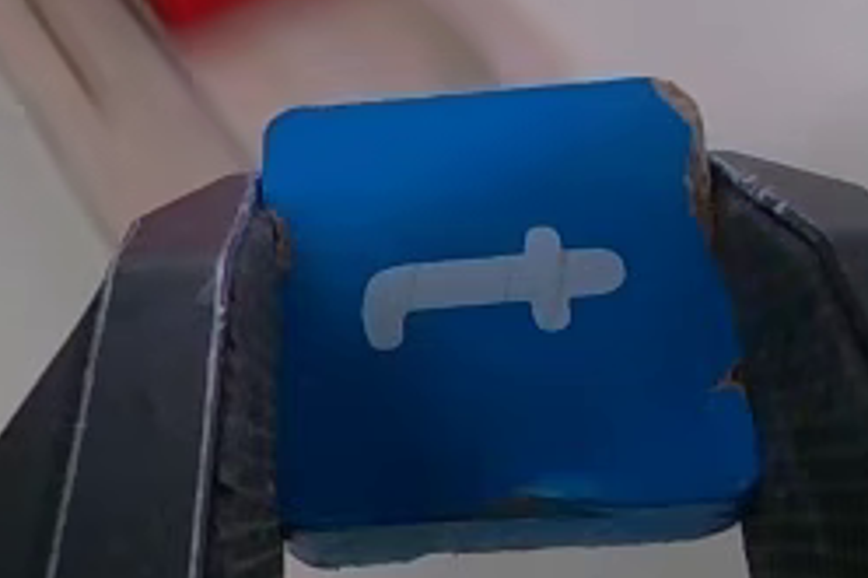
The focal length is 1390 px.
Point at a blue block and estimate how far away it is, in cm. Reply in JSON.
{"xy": [516, 313], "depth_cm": 9.1}
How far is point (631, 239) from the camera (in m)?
0.094
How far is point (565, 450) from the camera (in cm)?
8.6
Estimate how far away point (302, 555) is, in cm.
9.0
